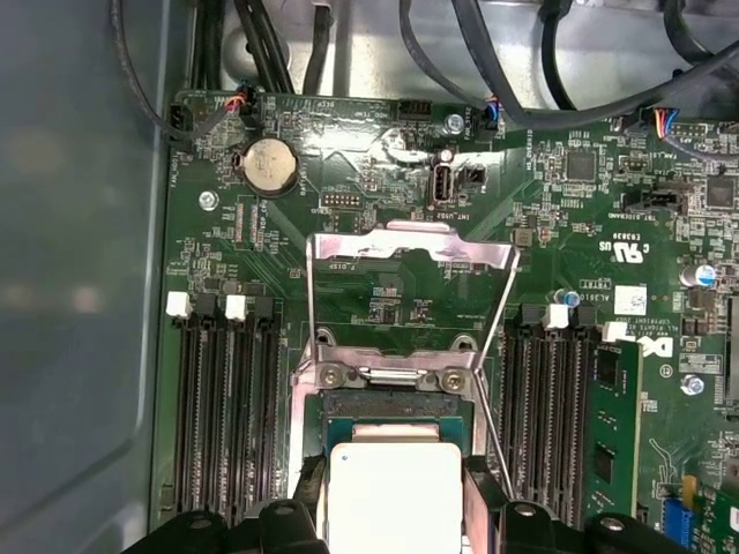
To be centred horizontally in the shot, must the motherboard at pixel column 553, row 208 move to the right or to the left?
left
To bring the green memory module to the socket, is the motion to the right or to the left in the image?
left
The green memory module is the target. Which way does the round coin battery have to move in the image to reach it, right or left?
right
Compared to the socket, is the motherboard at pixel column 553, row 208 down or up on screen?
up
